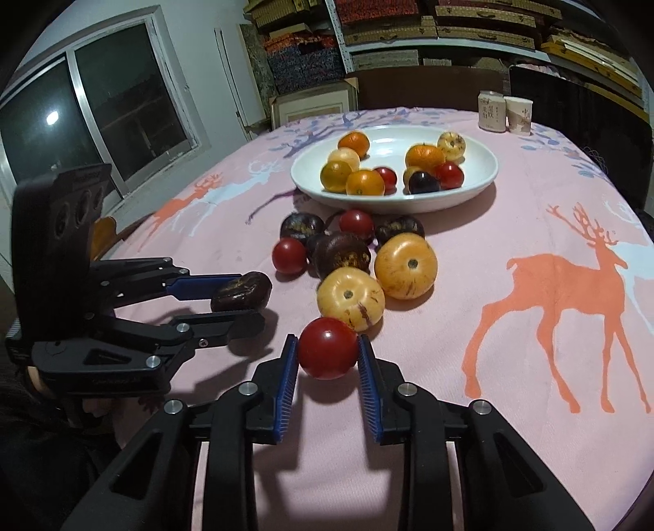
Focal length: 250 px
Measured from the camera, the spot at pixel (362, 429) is 4.5 inches away.
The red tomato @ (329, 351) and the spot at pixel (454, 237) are 6.2 inches apart.
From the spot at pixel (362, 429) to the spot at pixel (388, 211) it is 6.9 inches.
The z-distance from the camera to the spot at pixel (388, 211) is 8.4 inches.
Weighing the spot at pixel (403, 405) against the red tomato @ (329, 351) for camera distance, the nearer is the spot at pixel (403, 405).
